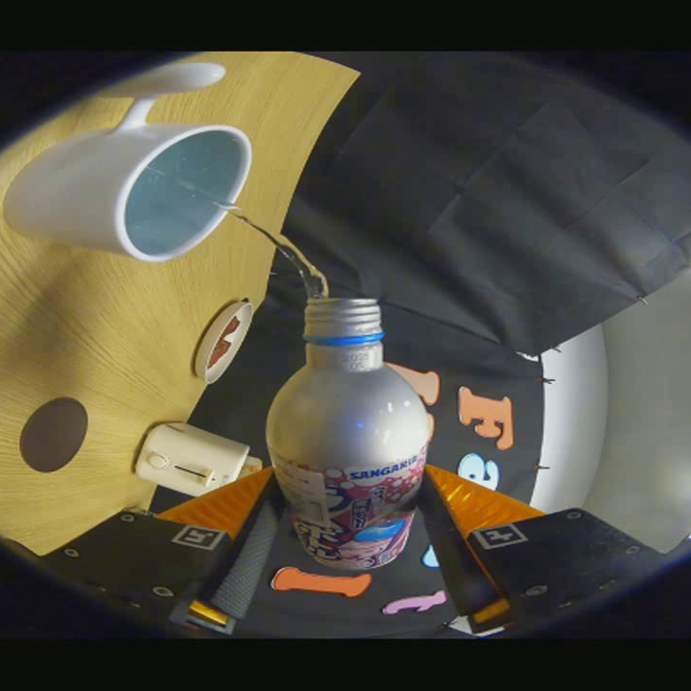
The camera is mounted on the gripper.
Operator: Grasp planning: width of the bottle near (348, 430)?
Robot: Roughly 6.0 cm.
